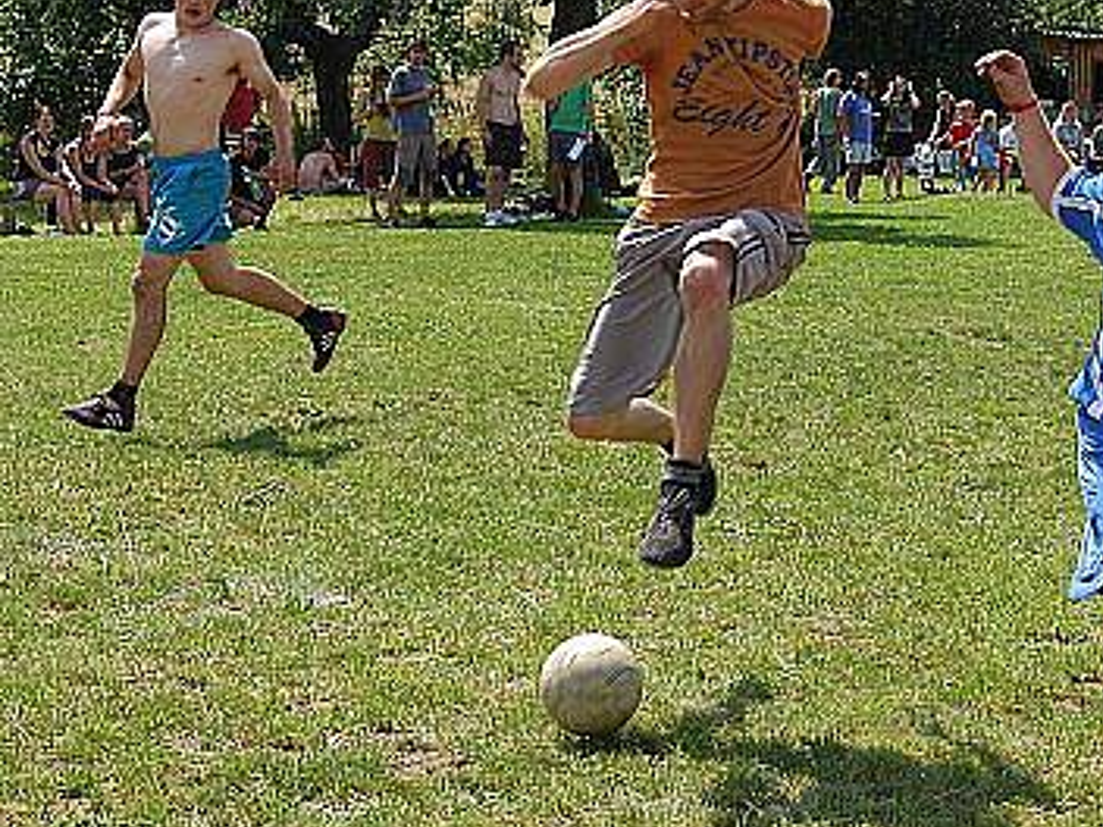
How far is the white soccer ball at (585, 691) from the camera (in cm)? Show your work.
Endpoints: (538, 685), (644, 685)
Physical size ~ 26.6 cm
Apparent size = 644 - 538 = 106 px
Focal length ~ 2120 px
Distance from the camera = focal length * physical size / apparent size = 2120 * 26.6 / 106 = 532.0 cm
